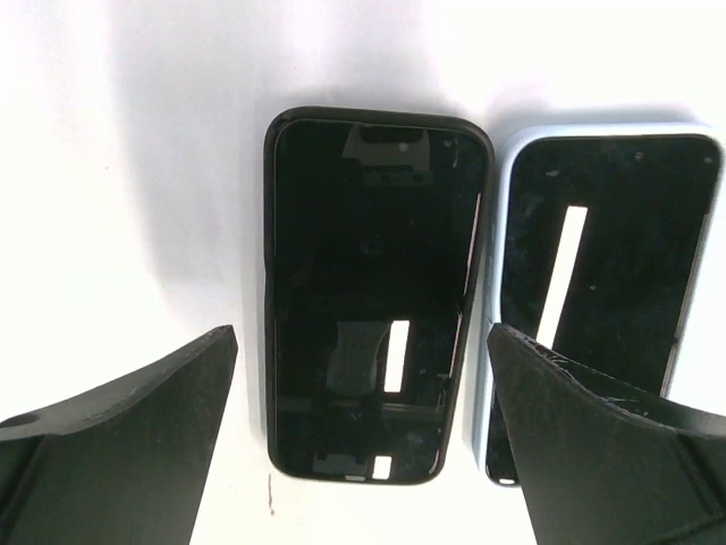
[request] Is 72 millimeters more than the distance from the fingertips to the phone @ (374, 193)?
[reply] Yep.
